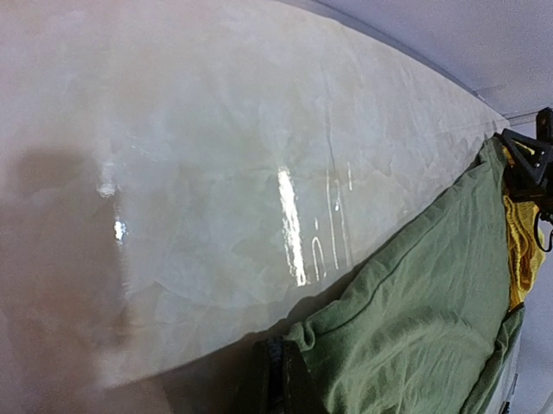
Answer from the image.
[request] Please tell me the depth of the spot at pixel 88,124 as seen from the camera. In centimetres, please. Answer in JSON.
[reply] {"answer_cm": 7.1}
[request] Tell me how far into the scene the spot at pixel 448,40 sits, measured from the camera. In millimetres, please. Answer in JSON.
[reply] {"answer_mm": 209}
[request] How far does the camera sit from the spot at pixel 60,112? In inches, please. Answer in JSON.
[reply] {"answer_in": 2.6}
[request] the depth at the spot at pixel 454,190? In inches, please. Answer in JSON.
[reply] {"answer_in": 8.2}
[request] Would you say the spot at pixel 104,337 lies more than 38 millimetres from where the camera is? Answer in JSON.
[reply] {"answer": true}
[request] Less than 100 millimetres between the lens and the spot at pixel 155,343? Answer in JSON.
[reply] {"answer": true}
